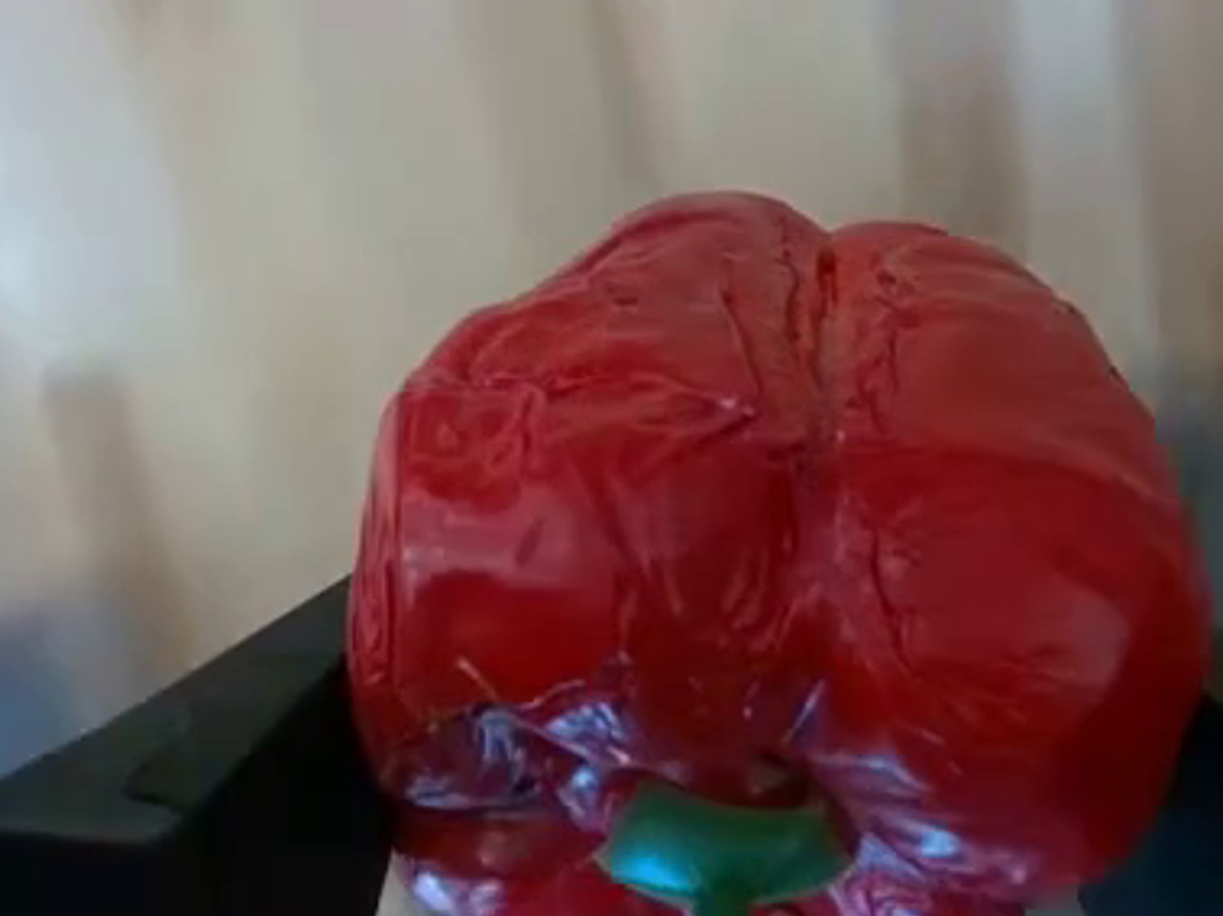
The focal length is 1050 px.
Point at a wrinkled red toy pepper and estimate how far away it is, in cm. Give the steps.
Pixel: (781, 584)
Opposite edges: (351, 590), (1205, 590)
Apparent size = 1205 − 351 = 854 px
True size ≈ 6.2 cm
Distance = focal length × true size / apparent size = 1050 × 6.2 / 854 = 7.6 cm
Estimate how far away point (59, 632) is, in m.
0.286
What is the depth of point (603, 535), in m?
0.072
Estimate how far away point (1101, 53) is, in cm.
20.5
